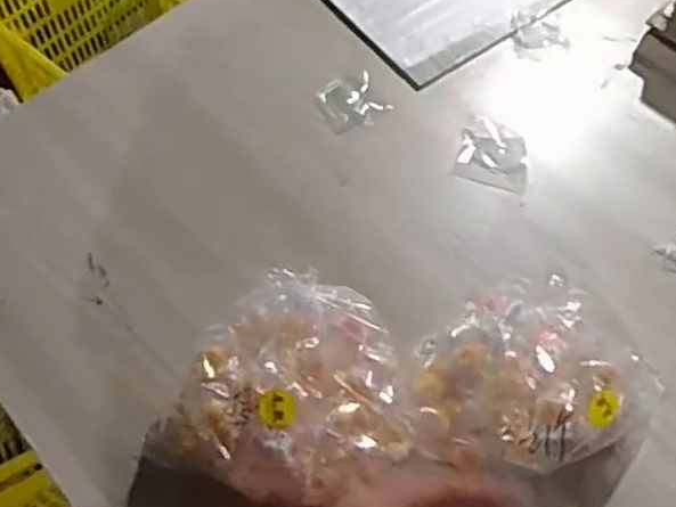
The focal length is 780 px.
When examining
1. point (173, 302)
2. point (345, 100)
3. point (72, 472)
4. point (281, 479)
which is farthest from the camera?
point (345, 100)

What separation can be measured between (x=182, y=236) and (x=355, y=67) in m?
0.289

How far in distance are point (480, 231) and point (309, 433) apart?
30.8cm

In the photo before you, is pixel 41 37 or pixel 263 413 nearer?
pixel 263 413

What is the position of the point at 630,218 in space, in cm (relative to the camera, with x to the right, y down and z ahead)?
(30.5, -3.9, 84.4)

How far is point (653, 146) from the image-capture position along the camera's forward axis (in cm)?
89.5

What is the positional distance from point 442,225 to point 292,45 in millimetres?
291

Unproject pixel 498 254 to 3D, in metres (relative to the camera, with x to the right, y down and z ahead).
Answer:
(0.163, 0.000, 0.818)

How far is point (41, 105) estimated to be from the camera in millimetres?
865

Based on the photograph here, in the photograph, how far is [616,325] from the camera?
77.9 cm

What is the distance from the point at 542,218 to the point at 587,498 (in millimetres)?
280

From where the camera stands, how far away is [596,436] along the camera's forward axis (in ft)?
2.266

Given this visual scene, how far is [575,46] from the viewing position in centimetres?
95.2

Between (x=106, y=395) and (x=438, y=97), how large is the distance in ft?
1.606

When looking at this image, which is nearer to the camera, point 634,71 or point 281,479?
point 281,479

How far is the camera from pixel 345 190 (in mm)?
871

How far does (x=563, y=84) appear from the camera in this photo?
925 mm

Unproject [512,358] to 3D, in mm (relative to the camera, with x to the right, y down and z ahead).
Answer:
(151, 90, 705)

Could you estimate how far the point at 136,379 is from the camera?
0.762 meters

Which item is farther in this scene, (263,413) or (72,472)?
(72,472)

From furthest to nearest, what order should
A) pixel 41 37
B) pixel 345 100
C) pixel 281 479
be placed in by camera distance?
pixel 41 37
pixel 345 100
pixel 281 479

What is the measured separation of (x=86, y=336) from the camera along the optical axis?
77.3 cm

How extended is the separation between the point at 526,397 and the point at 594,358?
0.243 feet
